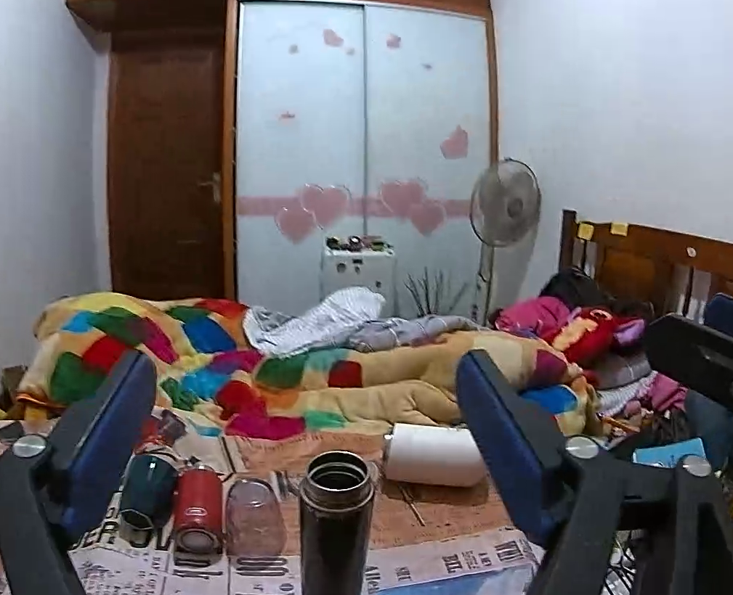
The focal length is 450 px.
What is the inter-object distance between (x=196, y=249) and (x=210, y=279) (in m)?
0.23

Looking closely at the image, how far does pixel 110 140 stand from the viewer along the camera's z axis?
8.381 ft

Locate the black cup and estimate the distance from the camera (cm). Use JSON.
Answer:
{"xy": [336, 537], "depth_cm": 33.9}

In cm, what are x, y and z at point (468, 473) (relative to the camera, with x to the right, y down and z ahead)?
(14.3, 24.2, 56.8)

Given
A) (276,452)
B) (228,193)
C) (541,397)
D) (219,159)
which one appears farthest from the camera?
(219,159)

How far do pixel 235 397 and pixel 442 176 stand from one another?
1.92 m

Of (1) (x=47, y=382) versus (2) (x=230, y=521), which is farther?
(1) (x=47, y=382)

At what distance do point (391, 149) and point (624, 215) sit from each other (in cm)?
133.9

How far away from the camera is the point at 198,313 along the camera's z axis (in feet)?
4.28

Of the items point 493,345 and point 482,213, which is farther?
point 482,213

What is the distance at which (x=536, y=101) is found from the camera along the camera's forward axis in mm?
2029

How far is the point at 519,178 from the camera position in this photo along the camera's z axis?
2030 mm

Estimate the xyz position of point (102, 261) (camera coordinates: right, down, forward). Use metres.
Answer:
(-1.859, -0.213, 2.757)

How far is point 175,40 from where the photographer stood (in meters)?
2.48

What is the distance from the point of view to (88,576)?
0.37 meters

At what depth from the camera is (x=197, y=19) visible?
92.07 inches

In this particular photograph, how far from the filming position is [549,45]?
1.81 metres

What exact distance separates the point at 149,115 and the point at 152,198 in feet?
1.92
